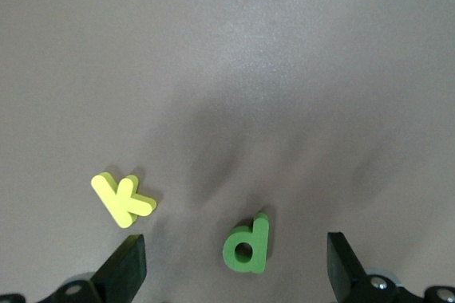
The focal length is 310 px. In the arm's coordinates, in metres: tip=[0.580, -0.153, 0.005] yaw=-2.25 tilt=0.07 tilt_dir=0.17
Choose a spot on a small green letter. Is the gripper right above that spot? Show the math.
Small green letter: pixel (252, 260)
Where the gripper would land: (237, 234)
Gap right in the image ≈ 0.008 m
Gap up in the image ≈ -0.016 m
Image right, in the arm's axes = (cos(yaw), sin(yaw)) = (cos(-2.25), sin(-2.25)) = (-0.628, -0.778)
Image up, in the arm's axes = (-sin(yaw), cos(yaw)) = (0.778, -0.628)
Move = gap right × image right + gap up × image up = 0.008 × (-0.628, -0.778) + (-0.016) × (0.778, -0.628) = (-0.017, 0.004) m
New position = tip + move = (0.580, -0.153) + (-0.017, 0.004) = (0.563, -0.149) m
Length of the move = √((-0.017)² + 0.004²) = 0.017 m
Lined up (within 0.02 m)? 0.017 < 0.02, so yes
